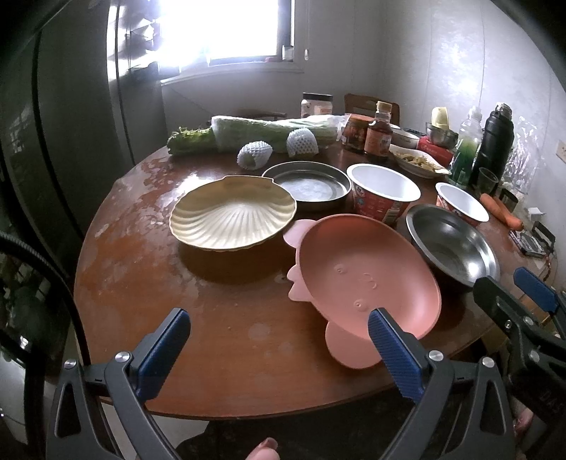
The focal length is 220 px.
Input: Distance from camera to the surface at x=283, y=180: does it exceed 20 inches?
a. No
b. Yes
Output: a
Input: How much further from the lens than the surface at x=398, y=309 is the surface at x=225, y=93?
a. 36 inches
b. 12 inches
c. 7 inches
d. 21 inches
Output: a
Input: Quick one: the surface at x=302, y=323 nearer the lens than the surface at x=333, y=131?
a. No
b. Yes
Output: b
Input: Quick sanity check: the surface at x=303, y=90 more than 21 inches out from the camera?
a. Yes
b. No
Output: a
